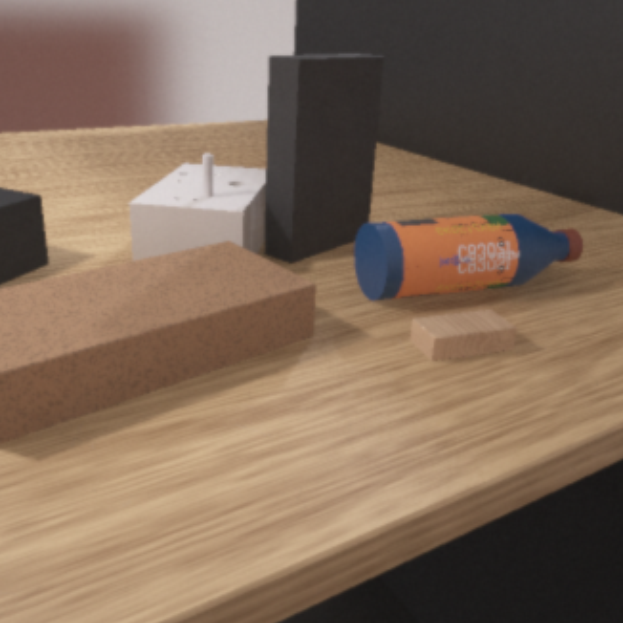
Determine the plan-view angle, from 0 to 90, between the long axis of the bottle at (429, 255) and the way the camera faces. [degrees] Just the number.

69

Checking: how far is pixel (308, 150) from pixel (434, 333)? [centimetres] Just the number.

22

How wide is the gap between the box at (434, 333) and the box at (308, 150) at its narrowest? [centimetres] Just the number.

17

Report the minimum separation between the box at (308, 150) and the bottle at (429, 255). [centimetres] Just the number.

7

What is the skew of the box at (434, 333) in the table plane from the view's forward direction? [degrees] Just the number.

69

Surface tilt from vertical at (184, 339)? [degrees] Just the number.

0

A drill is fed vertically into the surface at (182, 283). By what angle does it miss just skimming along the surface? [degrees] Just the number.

90

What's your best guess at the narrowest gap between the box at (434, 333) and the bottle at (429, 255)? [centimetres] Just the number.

5

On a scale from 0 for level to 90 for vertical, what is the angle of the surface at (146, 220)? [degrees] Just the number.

90

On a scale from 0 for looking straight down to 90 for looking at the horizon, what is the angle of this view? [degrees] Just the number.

65

